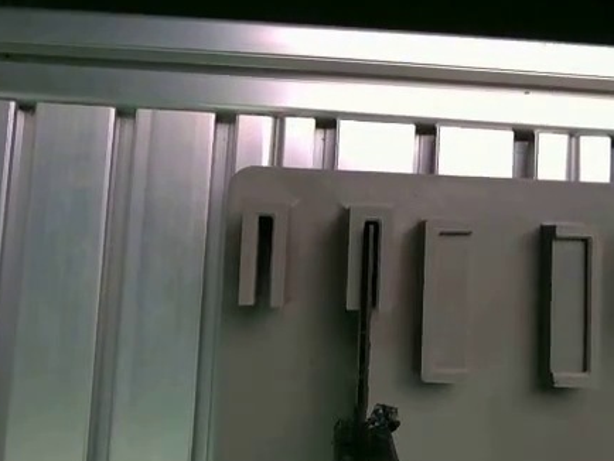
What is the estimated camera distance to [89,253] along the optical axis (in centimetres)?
21.7

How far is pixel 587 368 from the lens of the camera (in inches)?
7.93

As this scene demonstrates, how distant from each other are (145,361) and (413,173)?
125mm

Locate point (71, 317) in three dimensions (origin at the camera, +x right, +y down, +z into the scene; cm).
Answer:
(-9.0, 3.3, 21.7)

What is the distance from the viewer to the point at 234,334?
0.21 metres

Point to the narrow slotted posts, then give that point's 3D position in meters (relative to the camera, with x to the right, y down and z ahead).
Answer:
(365, 262), at (0.020, 0.010, 0.189)

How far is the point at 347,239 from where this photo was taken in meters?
0.20

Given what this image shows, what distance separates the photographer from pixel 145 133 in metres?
0.22

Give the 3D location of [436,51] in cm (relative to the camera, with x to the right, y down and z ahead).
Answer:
(5.1, -7.1, 21.6)

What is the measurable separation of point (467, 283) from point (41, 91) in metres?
0.18

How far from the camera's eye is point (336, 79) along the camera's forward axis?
21.8 cm

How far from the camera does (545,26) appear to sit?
3.197ft

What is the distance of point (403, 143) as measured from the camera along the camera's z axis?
21.8 centimetres

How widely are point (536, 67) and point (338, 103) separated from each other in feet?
0.26

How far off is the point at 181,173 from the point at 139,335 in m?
0.06
